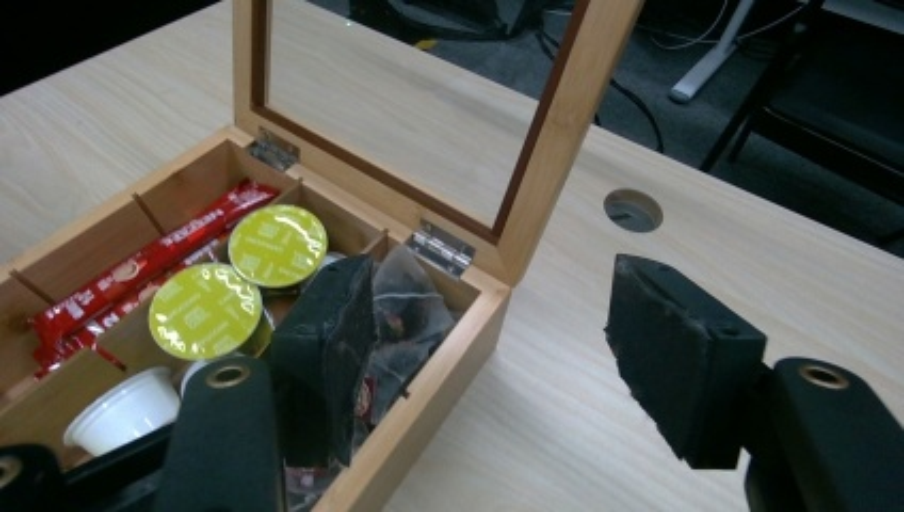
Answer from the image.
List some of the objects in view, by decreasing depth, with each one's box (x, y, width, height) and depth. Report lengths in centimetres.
1. black chair: [699, 0, 205, 205], 87.3 cm
2. wooden box: [0, 0, 640, 510], 27.1 cm
3. clear plastic bag: [369, 245, 87, 180], 24.7 cm
4. white plastic cup: [64, 367, 115, 90], 23.0 cm

